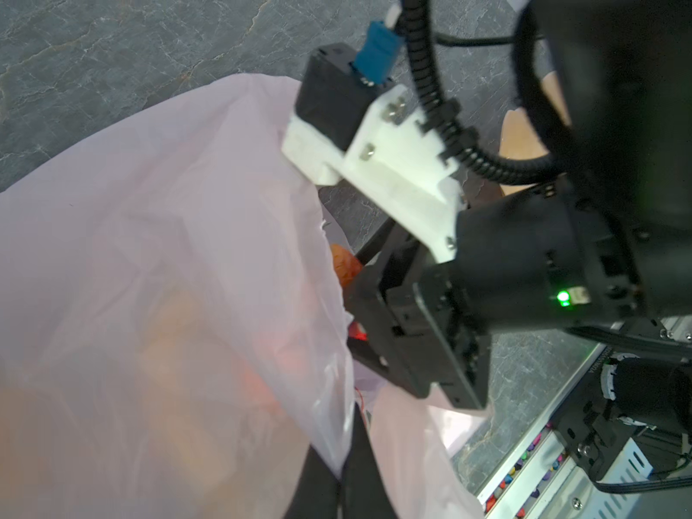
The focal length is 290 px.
The point at 457,137 or the point at 330,36, farther from camera? Return JSON.
Answer: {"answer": "point at 330,36"}
What's the camera depth reading for the point at 429,314? Report lengths in centimeters. Return JSON.
Answer: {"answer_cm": 11.1}
For the point at 97,38 and the point at 153,468, whose distance to the camera is larger? Return JSON.
Answer: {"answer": "point at 97,38"}
